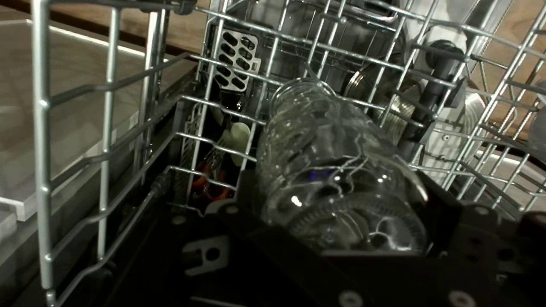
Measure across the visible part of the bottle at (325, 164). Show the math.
True span ≈ 7.1 cm
Opposite edges: (257, 163), (406, 166)
Span in the image = √((406 − 257)² + (166 − 163)²) = 149 px
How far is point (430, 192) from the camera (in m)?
0.138
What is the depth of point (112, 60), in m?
0.157
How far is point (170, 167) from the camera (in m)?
0.338
